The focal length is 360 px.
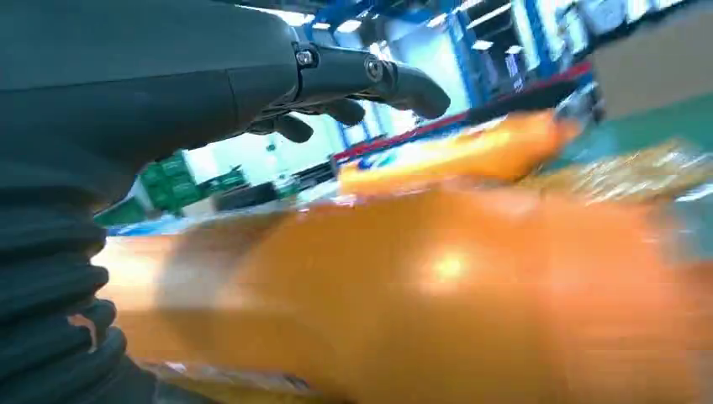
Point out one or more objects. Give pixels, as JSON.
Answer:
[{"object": "close bottle", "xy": [438, 287]}]

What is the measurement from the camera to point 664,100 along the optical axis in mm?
569
